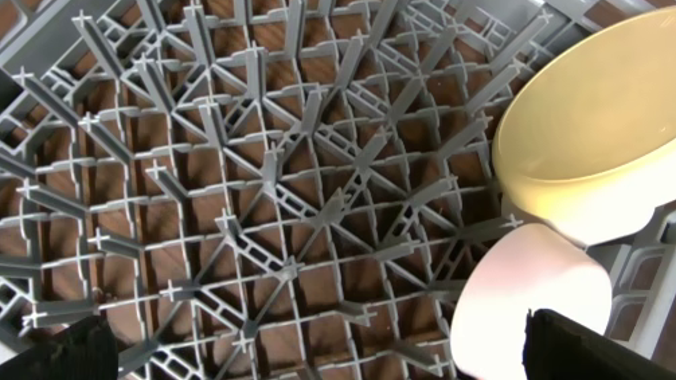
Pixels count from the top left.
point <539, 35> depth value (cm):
43.1
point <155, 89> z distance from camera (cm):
34.4
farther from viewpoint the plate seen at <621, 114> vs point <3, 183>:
point <3, 183>
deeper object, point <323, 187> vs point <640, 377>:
point <323, 187>
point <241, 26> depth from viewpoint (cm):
40.4
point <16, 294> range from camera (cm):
31.5
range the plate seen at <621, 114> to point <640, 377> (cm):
26.6
